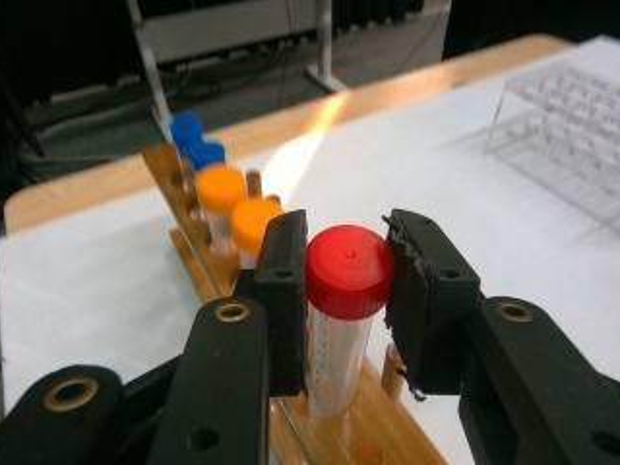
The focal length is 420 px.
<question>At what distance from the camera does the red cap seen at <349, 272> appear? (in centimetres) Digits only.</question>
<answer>9.3</answer>
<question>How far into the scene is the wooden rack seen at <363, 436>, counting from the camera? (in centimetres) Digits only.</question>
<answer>16.0</answer>
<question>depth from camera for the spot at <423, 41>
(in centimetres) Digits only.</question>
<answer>230.5</answer>
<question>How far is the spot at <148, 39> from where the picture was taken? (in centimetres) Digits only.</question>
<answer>150.0</answer>
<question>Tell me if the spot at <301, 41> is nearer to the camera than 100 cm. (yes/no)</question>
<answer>No</answer>
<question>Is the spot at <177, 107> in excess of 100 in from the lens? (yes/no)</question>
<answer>No</answer>
